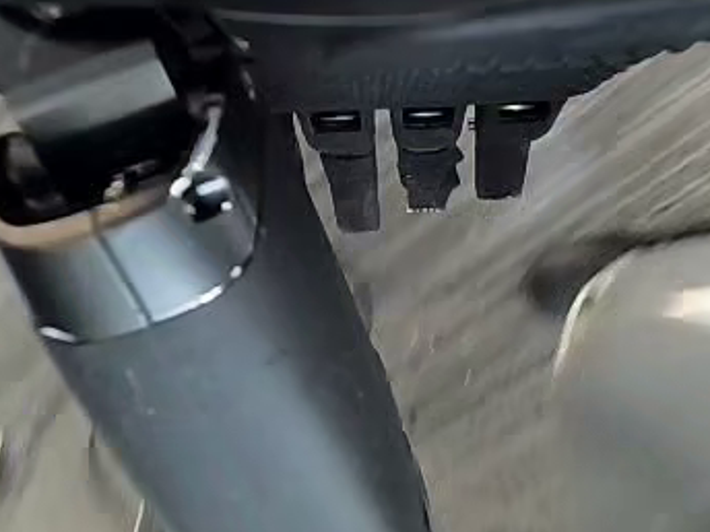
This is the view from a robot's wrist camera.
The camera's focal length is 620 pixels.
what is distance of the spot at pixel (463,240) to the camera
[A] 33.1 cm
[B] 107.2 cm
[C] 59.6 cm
[C] 59.6 cm

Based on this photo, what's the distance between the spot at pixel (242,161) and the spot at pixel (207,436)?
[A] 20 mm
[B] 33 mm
[B] 33 mm

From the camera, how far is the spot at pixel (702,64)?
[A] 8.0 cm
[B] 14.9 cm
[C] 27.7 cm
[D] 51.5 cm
[D] 51.5 cm

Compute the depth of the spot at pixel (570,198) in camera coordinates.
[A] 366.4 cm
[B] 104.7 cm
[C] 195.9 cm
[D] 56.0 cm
[D] 56.0 cm

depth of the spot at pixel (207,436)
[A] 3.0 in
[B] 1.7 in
[A] 3.0 in

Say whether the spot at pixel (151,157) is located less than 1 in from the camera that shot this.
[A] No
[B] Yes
[A] No

